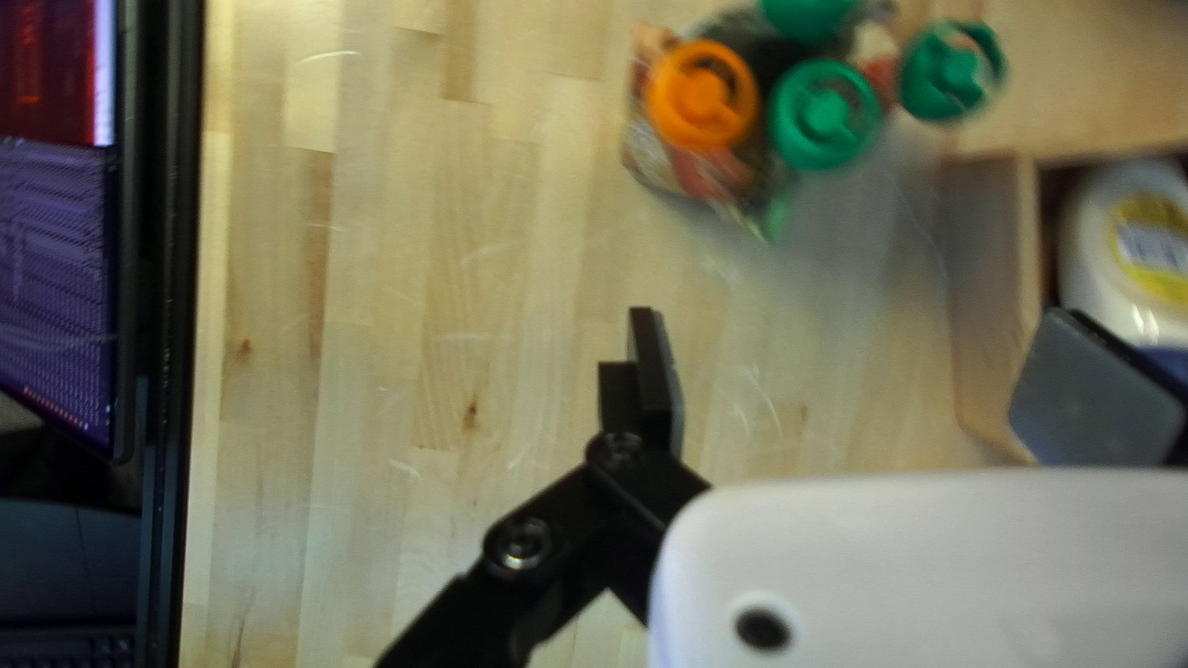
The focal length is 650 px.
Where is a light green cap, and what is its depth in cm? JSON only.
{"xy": [823, 105], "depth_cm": 20.0}
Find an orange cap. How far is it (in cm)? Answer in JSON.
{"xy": [703, 91], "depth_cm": 19.9}
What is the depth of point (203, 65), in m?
0.349
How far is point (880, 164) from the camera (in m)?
0.356
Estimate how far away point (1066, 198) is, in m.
0.326
